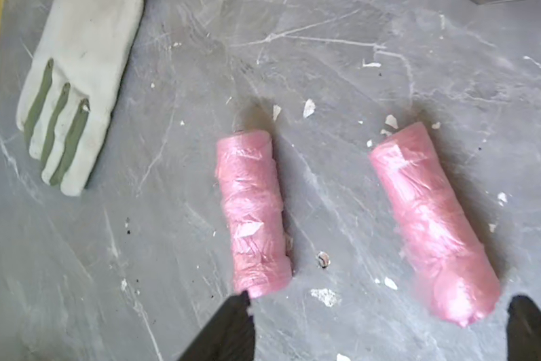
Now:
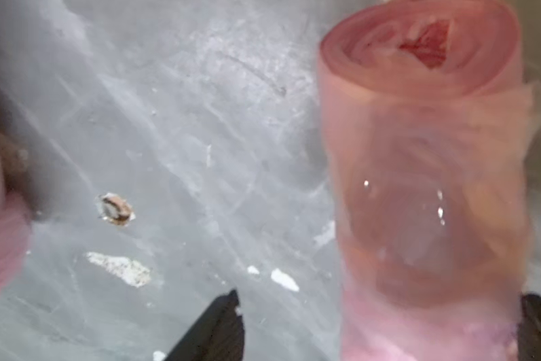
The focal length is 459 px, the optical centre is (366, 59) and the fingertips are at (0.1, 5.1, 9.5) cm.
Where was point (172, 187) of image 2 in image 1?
[344, 241]
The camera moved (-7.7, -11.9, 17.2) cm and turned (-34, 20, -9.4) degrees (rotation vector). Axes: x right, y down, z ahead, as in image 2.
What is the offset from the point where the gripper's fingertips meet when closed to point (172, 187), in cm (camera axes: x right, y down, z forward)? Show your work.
Same point in image 1: (344, 241)
Lens distortion: small, but non-square pixels can throw off triangulation
Depth by eye ≈ 12.7 cm
Right of the camera ≈ -5.4 cm
Down from the camera ≈ 3.3 cm
From the fingertips = (right, down, depth) − fingertips = (-5.4, 3.3, 12.7) − (0.1, 5.1, 9.5) = (-5.5, -1.8, 3.2) cm
Would the fingertips close on that exact spot? no
